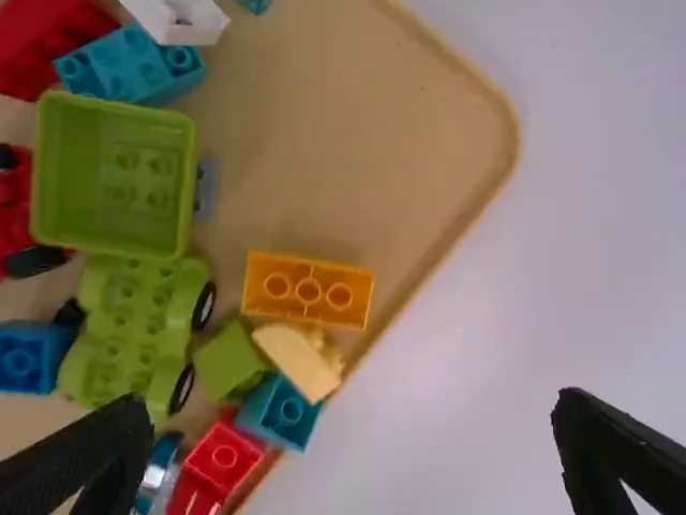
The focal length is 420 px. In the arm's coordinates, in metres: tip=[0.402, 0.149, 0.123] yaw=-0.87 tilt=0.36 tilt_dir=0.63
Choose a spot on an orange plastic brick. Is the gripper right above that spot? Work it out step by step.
Orange plastic brick: at (309, 291)
Going straight down, the gripper lands at: (347, 305)
Offset right in the picture ≈ -0.020 m
Offset up in the picture ≈ 0.008 m
Picture right, in the arm's axes = (cos(yaw), sin(yaw)) = (cos(-0.87), sin(-0.87)) = (0.645, -0.764)
Picture up, in the arm's axes = (-sin(yaw), cos(yaw)) = (0.764, 0.645)
Move = offset right × picture right + offset up × picture up = -0.020 × (0.645, -0.764) + 0.008 × (0.764, 0.645) = (-0.007, 0.020) m
Goal = tip + move = (0.402, 0.149) + (-0.007, 0.020) = (0.395, 0.169) m
Length of the move = √((-0.007)² + 0.020²) = 0.021 m
Lined up (within 0.02 m)? 0.021 ≥ 0.02, so no
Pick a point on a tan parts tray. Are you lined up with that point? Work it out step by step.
Tan parts tray: at (429, 63)
Going straight down, the gripper lands at: (347, 305)
Offset right in the picture ≈ 0.045 m
Offset up in the picture ≈ 0.127 m
Picture right, in the arm's axes = (cos(yaw), sin(yaw)) = (cos(-0.87), sin(-0.87)) = (0.645, -0.764)
Picture up, in the arm's axes = (-sin(yaw), cos(yaw)) = (0.764, 0.645)
Move = offset right × picture right + offset up × picture up = 0.045 × (0.645, -0.764) + 0.127 × (0.764, 0.645) = (0.126, 0.048) m
Goal = tip + move = (0.402, 0.149) + (0.126, 0.048) = (0.528, 0.197) m
Length of the move = √(0.126² + 0.048²) = 0.135 m
Lined up (within 0.02 m)? 0.135 ≥ 0.02, so no
